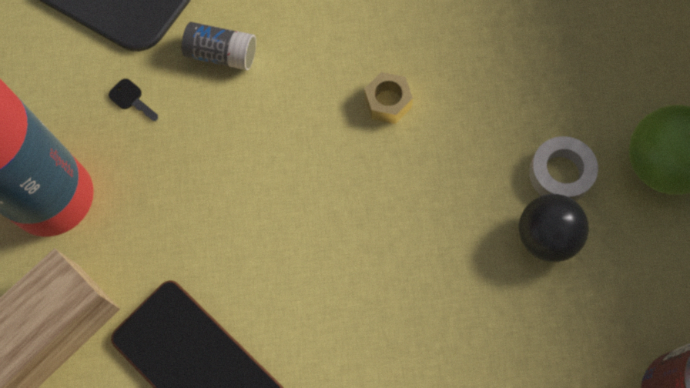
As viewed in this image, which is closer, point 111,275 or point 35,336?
point 35,336

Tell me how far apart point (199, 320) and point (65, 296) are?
10.9 centimetres

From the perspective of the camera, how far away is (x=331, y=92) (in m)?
0.766

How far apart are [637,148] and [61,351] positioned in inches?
19.72

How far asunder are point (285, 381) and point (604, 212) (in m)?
0.310

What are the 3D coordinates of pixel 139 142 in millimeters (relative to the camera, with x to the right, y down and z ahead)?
(-187, -47, 757)

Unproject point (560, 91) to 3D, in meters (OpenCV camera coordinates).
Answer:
(0.196, -0.093, 0.758)

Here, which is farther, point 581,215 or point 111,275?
point 111,275

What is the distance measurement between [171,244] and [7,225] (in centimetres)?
14.9

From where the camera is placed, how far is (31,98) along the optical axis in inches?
30.51

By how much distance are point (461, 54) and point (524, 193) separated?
0.479ft

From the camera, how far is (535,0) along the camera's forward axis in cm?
79.0

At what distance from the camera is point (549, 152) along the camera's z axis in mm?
719

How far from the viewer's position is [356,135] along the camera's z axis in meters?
0.751

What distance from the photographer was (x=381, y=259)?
2.341ft

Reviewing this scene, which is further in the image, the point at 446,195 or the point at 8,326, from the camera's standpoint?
the point at 446,195

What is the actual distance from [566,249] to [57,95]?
0.478 meters

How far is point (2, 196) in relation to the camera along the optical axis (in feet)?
2.060

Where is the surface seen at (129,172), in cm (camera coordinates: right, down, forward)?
(-19.4, -2.0, 74.8)

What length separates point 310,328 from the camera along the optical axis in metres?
0.697

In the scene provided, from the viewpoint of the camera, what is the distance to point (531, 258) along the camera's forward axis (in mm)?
709
